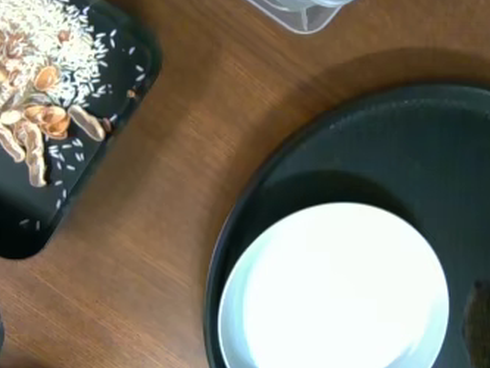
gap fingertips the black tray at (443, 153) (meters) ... 0.34
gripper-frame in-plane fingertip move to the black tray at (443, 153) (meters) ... right: 0.17 and down: 0.11
